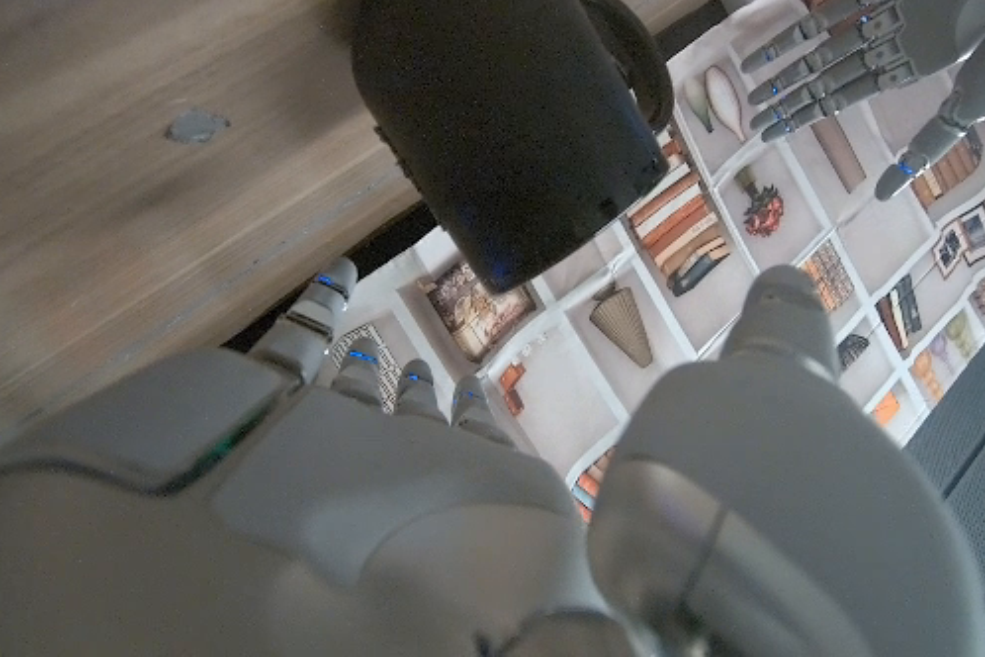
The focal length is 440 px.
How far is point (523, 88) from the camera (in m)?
0.14
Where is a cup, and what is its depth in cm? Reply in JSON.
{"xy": [499, 113], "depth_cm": 14.8}
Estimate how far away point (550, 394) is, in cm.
64.5
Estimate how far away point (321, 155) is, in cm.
24.9
